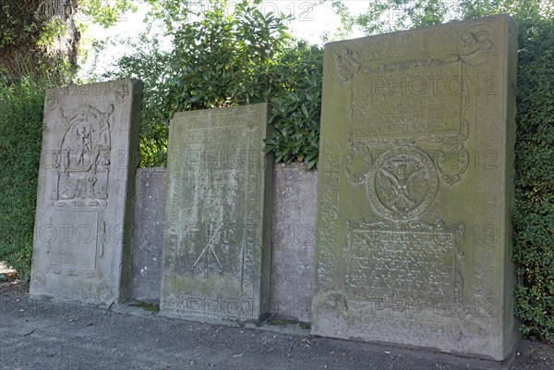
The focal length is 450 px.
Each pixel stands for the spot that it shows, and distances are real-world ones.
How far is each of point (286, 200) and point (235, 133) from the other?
32.4 inches

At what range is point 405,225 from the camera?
355cm

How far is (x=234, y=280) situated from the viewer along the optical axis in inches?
169

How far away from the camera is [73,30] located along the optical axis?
826cm

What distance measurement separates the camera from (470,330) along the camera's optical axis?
10.7 ft

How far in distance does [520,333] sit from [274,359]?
76.0 inches

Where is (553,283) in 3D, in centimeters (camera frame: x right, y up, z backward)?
(203, -72, -333)

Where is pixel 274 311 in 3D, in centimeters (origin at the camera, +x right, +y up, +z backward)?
(-2, -120, -432)

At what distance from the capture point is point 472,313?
3.27 metres

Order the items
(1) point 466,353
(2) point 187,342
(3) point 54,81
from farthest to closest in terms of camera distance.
(3) point 54,81 > (2) point 187,342 > (1) point 466,353

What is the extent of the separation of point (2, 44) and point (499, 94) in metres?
7.33

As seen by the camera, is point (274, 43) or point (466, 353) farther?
point (274, 43)

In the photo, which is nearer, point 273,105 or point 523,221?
point 523,221

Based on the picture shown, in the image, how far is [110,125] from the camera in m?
5.18

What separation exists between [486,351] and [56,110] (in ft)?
17.0

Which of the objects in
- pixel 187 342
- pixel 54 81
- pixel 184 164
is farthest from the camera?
pixel 54 81

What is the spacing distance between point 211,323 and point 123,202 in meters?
1.67

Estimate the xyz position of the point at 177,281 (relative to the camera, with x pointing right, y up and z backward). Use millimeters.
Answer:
(-994, -966, -4555)

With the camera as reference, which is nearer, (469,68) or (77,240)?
(469,68)

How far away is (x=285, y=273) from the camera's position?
169 inches

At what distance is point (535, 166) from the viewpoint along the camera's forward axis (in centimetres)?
345

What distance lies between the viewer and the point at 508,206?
10.9 ft

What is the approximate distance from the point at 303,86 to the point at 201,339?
8.43 feet
